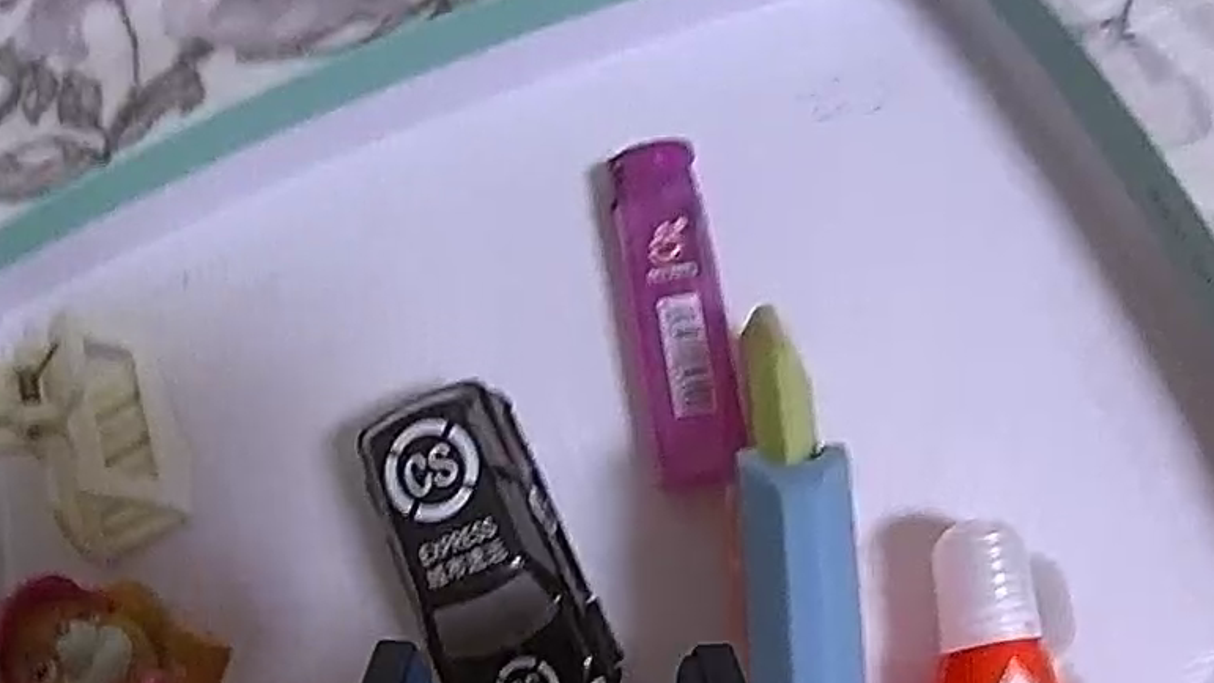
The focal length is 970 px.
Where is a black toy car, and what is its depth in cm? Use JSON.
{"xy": [482, 556], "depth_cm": 16.3}
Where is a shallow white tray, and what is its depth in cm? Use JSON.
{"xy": [977, 236], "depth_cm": 19.6}
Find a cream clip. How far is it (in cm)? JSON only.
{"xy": [90, 433], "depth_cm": 18.8}
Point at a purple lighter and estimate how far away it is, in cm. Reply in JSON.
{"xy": [669, 313], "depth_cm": 19.1}
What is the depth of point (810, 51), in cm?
22.2
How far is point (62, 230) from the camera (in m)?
0.226
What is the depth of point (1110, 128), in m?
0.177
